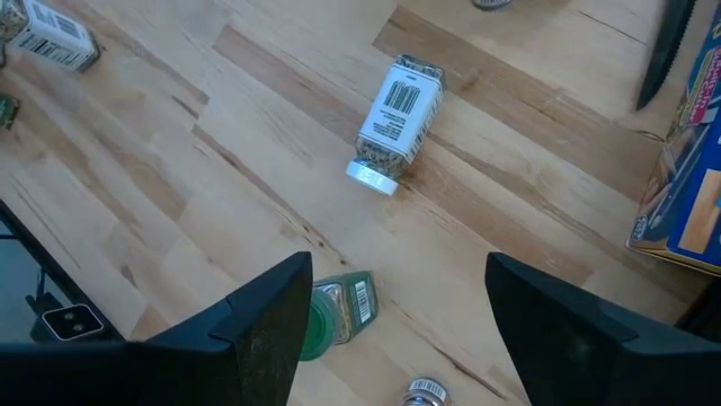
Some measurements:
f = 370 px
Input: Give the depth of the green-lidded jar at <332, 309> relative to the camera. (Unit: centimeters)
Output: 22.9 cm
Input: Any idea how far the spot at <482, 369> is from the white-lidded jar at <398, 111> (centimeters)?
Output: 21.9 cm
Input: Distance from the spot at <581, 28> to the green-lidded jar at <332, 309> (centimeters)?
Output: 29.1 cm
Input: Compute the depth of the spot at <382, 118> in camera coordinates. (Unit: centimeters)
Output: 28.7 cm
